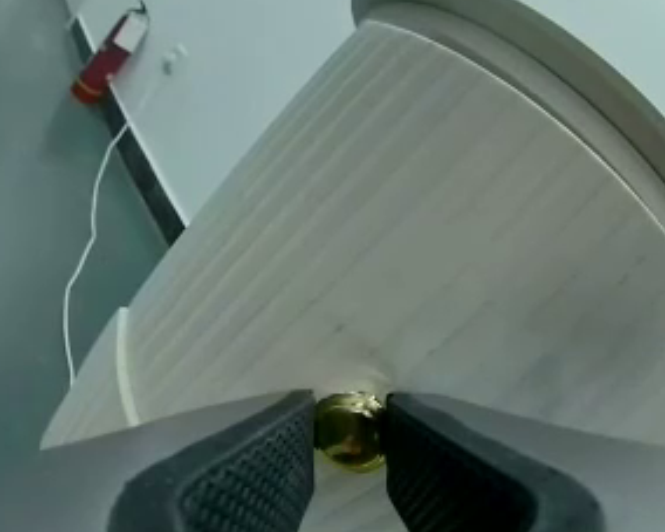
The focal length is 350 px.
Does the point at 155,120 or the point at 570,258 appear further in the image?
the point at 155,120

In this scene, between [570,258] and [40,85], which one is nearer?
[570,258]

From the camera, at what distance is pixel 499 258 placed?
4.16 inches

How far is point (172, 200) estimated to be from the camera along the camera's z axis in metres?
1.046

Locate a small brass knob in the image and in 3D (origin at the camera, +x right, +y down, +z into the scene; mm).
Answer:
(347, 427), at (5, 52, 110)

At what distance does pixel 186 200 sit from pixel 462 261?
106.1cm

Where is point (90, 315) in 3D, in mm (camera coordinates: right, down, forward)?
(-525, 117, 692)

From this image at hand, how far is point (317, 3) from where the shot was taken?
877 mm

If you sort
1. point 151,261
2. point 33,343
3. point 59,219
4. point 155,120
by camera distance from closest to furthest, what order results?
point 33,343, point 59,219, point 151,261, point 155,120

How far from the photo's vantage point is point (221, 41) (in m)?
1.013

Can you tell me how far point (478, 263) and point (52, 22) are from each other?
2491mm

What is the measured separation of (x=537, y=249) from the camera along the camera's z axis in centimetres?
10.2

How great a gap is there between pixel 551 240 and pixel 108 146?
1441 mm

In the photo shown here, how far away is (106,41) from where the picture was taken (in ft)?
3.552

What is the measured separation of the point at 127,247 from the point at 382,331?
3.247ft

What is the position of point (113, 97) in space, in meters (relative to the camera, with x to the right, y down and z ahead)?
(-0.905, -0.666, 1.217)

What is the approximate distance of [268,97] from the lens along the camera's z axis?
3.040 feet

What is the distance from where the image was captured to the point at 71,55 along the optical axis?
136.6cm
